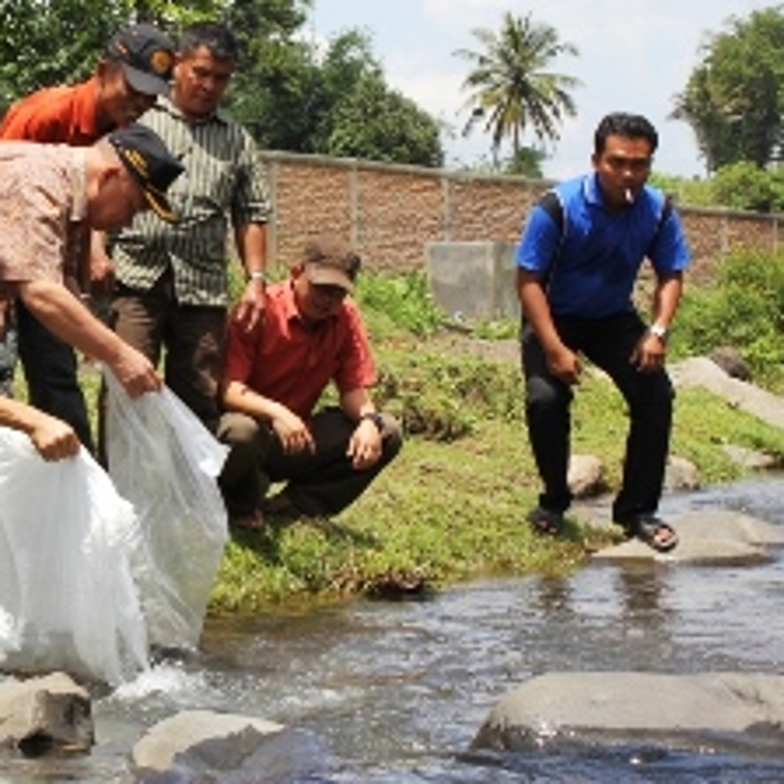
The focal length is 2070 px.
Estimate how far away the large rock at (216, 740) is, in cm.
465.2
